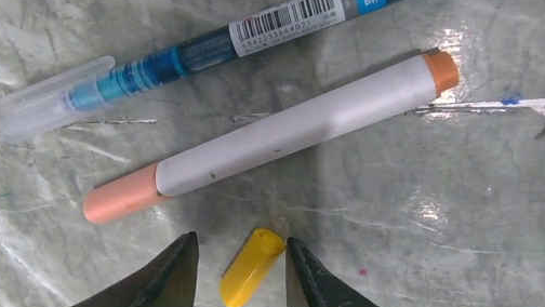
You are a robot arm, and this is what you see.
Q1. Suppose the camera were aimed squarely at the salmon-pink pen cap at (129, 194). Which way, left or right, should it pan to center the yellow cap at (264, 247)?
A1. right

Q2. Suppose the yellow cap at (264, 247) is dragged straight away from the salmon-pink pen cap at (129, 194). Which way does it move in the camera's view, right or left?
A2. right

